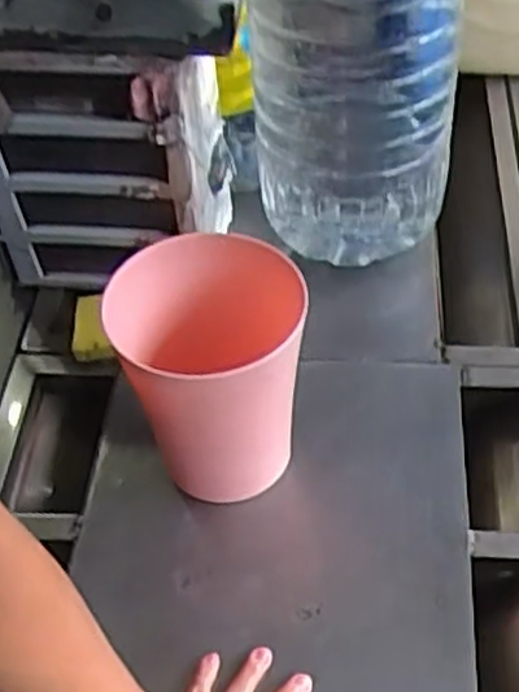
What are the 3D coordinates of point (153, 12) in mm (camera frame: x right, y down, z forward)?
(-90, -286, 814)

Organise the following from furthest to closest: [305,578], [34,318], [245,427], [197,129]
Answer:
[34,318]
[197,129]
[305,578]
[245,427]

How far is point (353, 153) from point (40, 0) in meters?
0.30

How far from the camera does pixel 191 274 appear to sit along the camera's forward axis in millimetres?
687

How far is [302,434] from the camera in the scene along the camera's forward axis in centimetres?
82.9

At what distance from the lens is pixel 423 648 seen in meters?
0.66

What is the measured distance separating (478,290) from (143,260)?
18.30 inches

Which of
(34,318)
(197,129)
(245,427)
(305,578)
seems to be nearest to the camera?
(245,427)

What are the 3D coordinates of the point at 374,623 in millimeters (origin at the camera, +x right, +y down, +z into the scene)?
(91, 221, 682)

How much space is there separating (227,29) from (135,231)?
0.21m

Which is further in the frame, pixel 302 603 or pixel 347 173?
pixel 347 173

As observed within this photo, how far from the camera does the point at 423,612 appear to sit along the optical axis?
0.69m

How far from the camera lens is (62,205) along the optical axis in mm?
893

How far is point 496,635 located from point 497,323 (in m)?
0.37

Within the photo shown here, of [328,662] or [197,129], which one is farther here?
[197,129]

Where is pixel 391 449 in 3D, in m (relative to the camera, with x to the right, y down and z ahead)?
(0.122, 0.096, 0.807)

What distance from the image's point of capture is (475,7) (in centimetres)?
107.6

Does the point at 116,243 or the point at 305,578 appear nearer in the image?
the point at 305,578

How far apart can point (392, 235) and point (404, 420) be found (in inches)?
11.22

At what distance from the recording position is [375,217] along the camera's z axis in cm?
102.7

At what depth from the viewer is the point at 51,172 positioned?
862mm

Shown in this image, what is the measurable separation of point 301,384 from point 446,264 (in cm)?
28.6

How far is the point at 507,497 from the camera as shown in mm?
886
